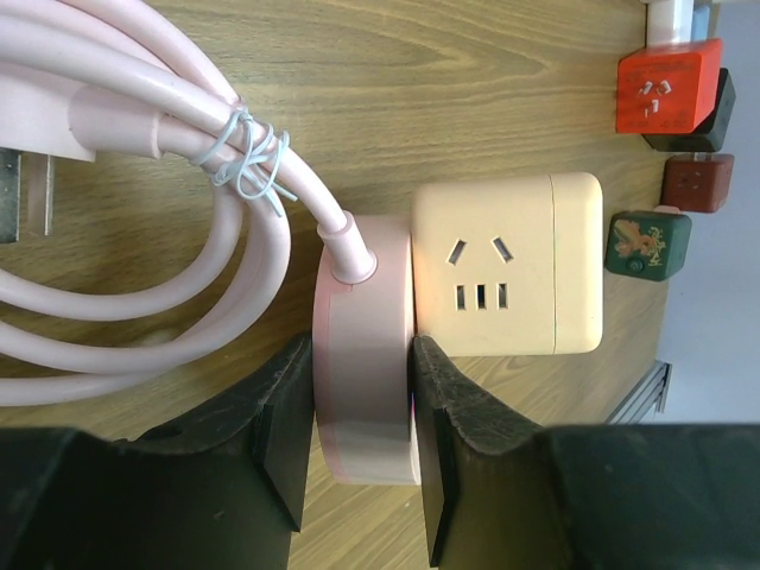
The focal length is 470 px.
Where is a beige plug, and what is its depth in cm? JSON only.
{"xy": [506, 265], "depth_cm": 14.2}
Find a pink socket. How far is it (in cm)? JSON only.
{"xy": [367, 321], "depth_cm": 13.6}
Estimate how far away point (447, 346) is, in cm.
14.8
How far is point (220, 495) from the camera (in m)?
0.062
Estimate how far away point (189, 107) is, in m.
0.089
